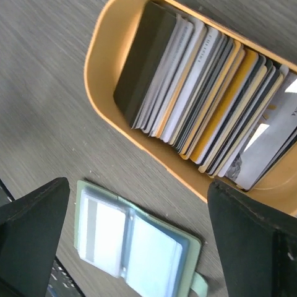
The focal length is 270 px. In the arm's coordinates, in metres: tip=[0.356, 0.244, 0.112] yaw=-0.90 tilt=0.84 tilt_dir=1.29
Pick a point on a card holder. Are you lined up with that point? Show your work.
Card holder: pixel (130, 244)
Going straight down, the gripper lands at: (184, 160)
Error right in the picture: about -0.071 m
Error up in the picture: about -0.111 m
Picture right, in the arm's axes = (cos(yaw), sin(yaw)) = (cos(-0.90), sin(-0.90)) = (0.622, -0.783)
Picture up, in the arm's axes = (-sin(yaw), cos(yaw)) = (0.783, 0.622)
Move = error right * picture right + error up * picture up = -0.071 * (0.622, -0.783) + (-0.111) * (0.783, 0.622) = (-0.131, -0.013) m
Goal = tip + move = (0.356, 0.244) + (-0.131, -0.013) = (0.225, 0.231) m
Distance to move = sqrt((-0.131)^2 + (-0.013)^2) = 0.132 m
Lined up (within 0.02 m)? 0.132 >= 0.02, so no
